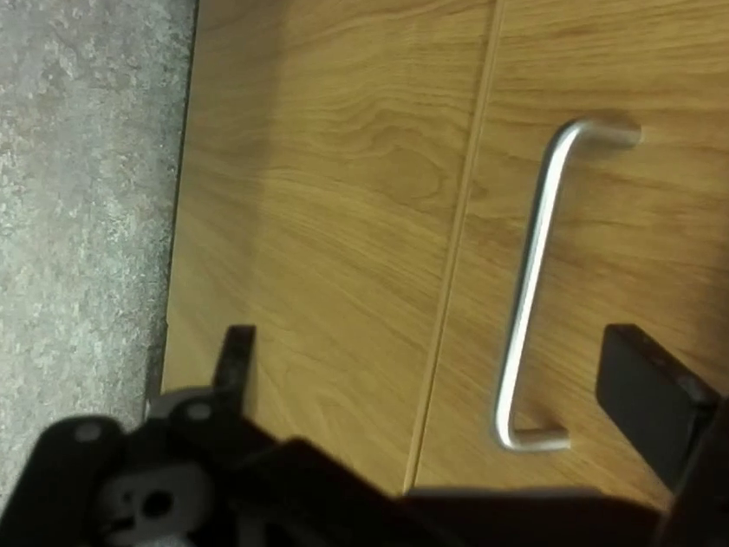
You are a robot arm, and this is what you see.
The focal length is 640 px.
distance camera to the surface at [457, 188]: 11 in
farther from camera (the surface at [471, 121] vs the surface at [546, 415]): the surface at [471, 121]
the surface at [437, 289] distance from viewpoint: 12 in
